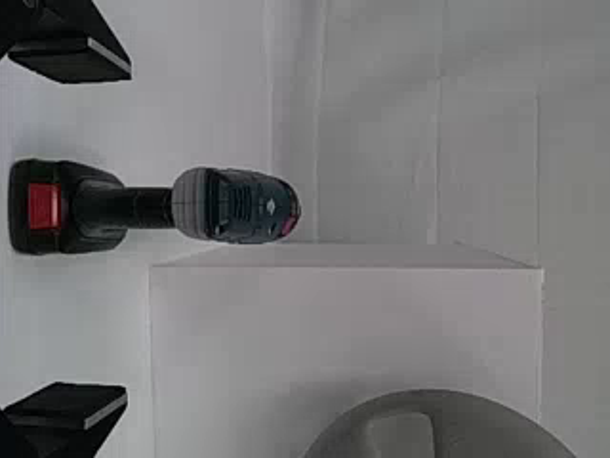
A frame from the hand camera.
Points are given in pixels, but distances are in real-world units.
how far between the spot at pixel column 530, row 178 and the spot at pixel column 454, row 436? 78.2 cm
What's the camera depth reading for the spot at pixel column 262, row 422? 43.3 cm
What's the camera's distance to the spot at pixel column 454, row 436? 32.2 cm
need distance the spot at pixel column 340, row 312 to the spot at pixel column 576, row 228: 78.1 cm
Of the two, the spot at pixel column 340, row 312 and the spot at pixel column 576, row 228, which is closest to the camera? the spot at pixel column 340, row 312
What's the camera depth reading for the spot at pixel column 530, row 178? 92.7 cm
